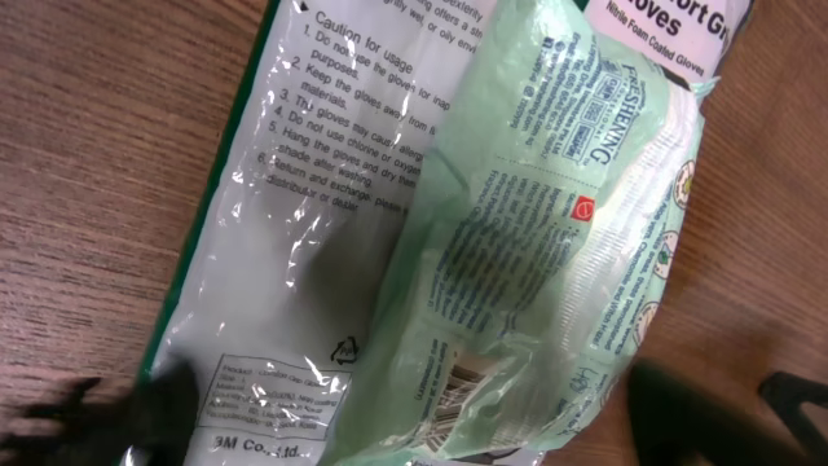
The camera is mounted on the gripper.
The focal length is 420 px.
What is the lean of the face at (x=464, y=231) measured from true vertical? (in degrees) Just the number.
62
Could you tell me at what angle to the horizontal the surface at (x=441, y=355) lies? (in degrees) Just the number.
14
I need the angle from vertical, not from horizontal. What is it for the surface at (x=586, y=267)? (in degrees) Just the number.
83
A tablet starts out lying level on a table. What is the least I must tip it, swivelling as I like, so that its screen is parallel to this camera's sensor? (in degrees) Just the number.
25
